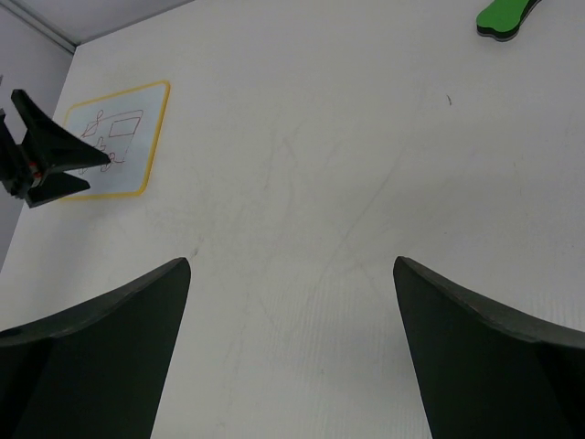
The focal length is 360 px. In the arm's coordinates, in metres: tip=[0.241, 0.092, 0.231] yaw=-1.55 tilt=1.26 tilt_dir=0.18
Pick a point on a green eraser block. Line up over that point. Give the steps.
Green eraser block: at (500, 20)
Where the gripper would land: (399, 312)
Offset right in the picture ≈ 0.133 m
Offset up in the picture ≈ 0.277 m
Picture right, in the arm's axes = (cos(yaw), sin(yaw)) = (cos(-1.55), sin(-1.55)) = (0.021, -1.000)
Picture up, in the arm's axes = (-sin(yaw), cos(yaw)) = (1.000, 0.021)
Move = offset right * picture right + offset up * picture up = 0.133 * (0.021, -1.000) + 0.277 * (1.000, 0.021) = (0.280, -0.127) m
Target = tip + move = (0.241, 0.092) + (0.280, -0.127) = (0.521, -0.035) m
Length of the move = sqrt(0.280^2 + (-0.127)^2) = 0.307 m
Lined up before the move (within 0.02 m)? 0.307 >= 0.02, so no
